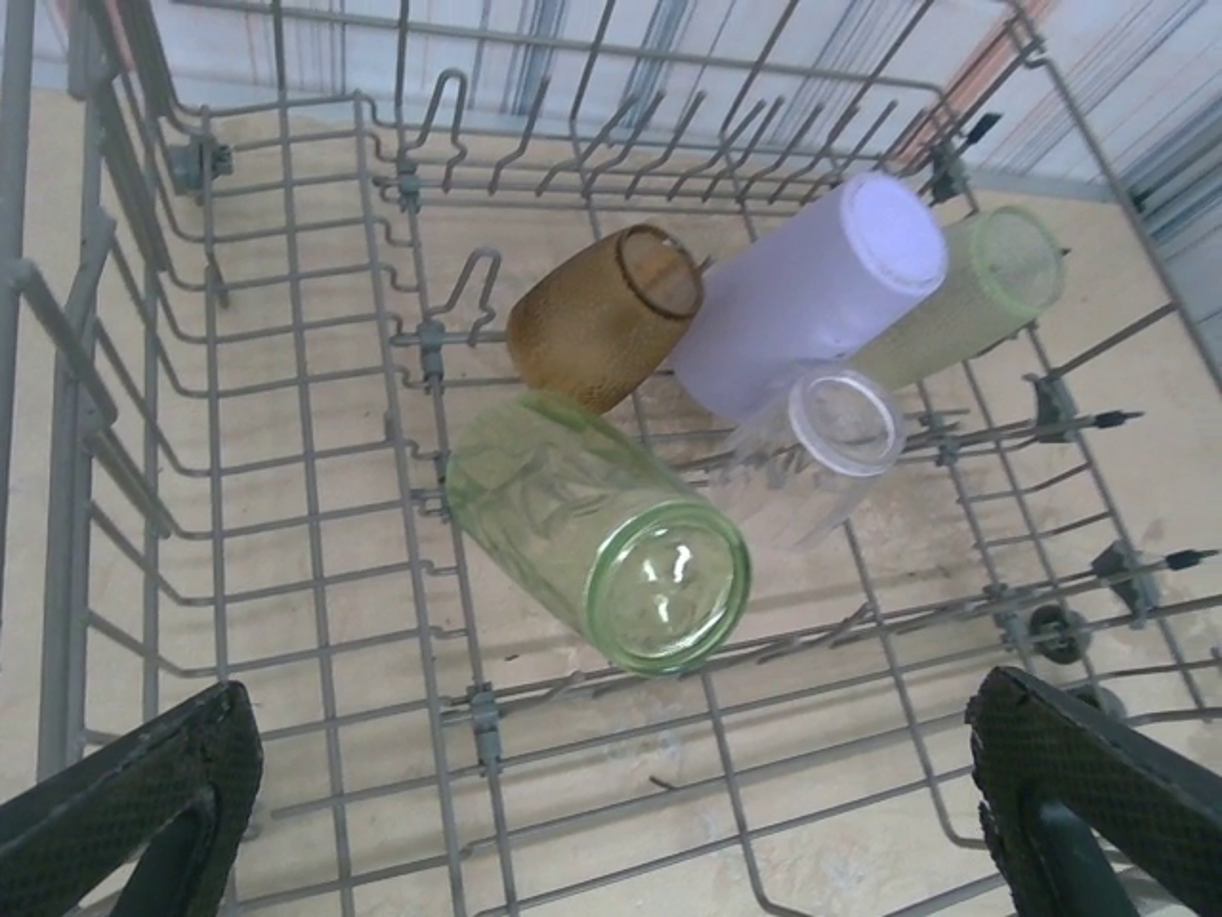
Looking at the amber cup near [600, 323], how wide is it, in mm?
65
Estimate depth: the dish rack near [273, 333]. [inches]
14.6
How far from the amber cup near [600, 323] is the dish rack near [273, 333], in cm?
16.9
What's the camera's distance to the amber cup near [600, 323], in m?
0.330
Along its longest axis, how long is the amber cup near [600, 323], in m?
0.095
